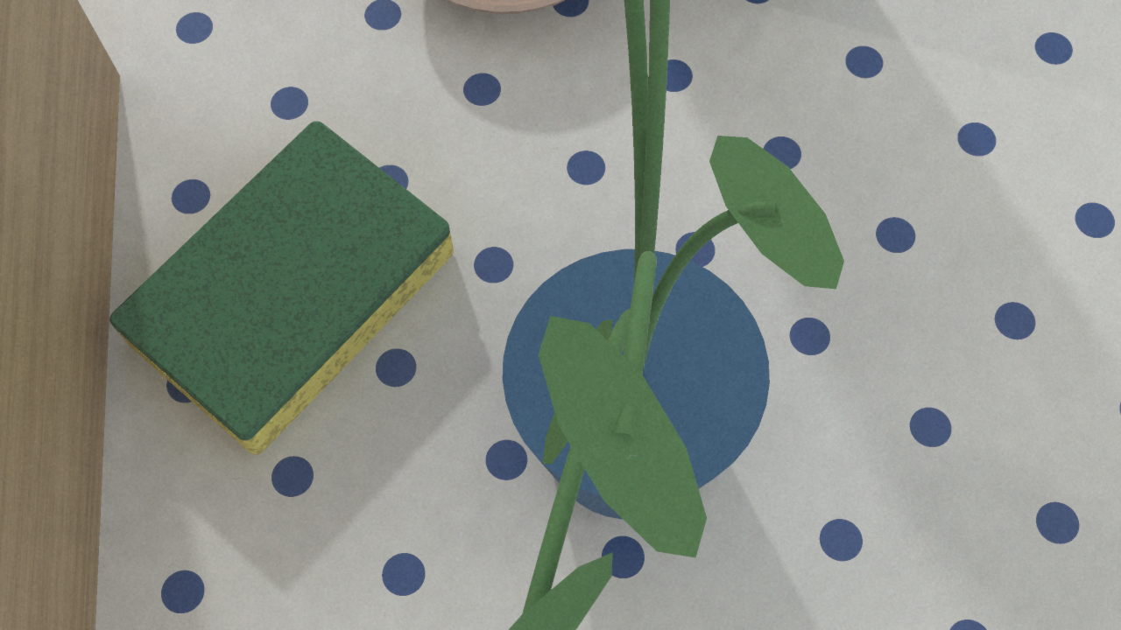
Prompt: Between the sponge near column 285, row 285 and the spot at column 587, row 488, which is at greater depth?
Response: sponge near column 285, row 285

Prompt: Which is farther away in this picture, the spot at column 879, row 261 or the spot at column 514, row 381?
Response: spot at column 879, row 261

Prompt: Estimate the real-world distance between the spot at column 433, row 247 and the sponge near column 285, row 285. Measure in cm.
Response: 5.6

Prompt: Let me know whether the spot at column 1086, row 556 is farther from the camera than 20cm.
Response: Yep.

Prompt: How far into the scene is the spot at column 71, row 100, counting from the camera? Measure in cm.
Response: 51.8

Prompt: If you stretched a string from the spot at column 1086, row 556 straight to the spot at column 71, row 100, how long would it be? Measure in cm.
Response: 39.9

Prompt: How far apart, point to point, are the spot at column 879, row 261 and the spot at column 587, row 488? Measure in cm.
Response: 17.6

